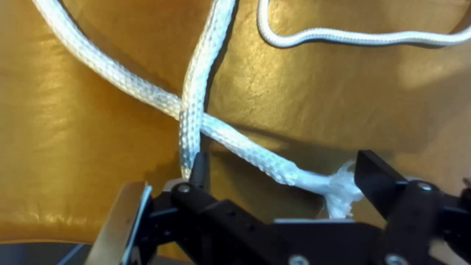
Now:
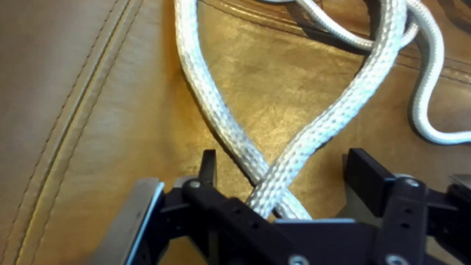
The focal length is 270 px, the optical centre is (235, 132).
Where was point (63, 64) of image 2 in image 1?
out of view
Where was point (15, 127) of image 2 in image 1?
out of view
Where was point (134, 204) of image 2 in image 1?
on the gripper
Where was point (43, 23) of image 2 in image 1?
out of view
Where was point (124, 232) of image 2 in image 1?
on the gripper
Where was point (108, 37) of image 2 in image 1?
out of view
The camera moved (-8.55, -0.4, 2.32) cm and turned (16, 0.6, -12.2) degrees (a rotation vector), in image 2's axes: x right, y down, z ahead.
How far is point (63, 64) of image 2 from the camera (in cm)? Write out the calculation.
In image 1: out of view, so can't triangulate
Depth by eye ≈ 16.8 cm
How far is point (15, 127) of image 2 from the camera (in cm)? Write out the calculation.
In image 1: out of view, so can't triangulate
Depth by eye ≈ 15.5 cm
